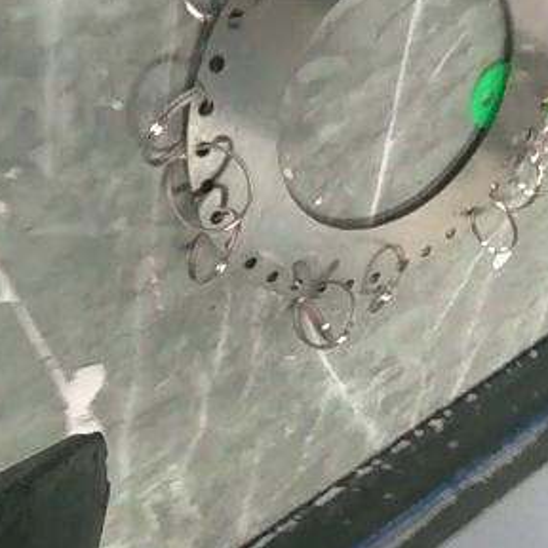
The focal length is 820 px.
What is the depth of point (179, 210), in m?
0.225
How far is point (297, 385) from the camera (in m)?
0.303
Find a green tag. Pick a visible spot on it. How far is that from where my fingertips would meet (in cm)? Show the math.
Where the fingertips would meet: at (331, 455), depth ≈ 14.9 cm
Green tag: at (488, 96), depth ≈ 27.4 cm
Forward = object depth - fingertip depth = 27.4 - 14.9 = 12.5 cm
Right of the fingertips ≈ 4.7 cm
Down from the fingertips ≈ -10.5 cm
Distance = √(forward² + right² + down²) = √(12.5² + 4.7² + (-10.5)²) = 17.0 cm
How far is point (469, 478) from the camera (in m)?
0.435
